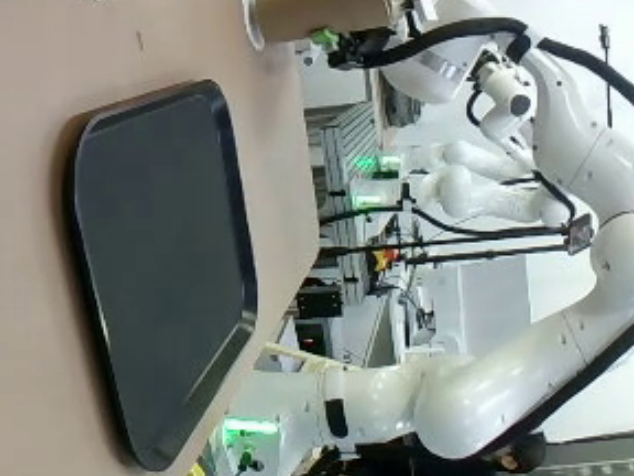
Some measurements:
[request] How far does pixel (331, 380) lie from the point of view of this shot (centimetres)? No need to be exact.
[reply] 110
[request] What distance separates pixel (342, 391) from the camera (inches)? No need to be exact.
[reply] 43
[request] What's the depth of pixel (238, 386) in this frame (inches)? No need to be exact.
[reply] 31
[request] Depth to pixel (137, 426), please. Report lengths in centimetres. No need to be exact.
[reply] 55
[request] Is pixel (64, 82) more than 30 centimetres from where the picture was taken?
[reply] Yes
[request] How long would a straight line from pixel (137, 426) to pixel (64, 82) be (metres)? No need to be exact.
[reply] 0.25
